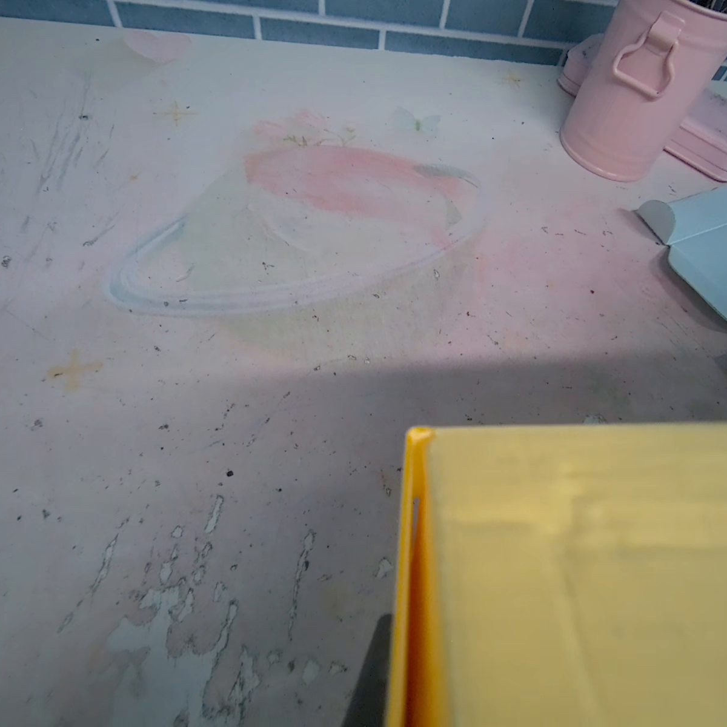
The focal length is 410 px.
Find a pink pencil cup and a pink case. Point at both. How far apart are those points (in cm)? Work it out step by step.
Pink pencil cup: at (667, 43), depth ≈ 29.1 cm
Pink case: at (716, 140), depth ≈ 38.5 cm
Gap across the image ≈ 10.6 cm
Depth gap = 38.5 − 29.1 = 9.4 cm
Total distance = √(gap across the image² + depth gap²) = √(10.6² + 9.4²) = 14.2 cm
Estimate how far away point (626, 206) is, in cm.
36.0
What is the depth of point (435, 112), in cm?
37.8
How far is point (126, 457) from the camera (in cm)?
19.7
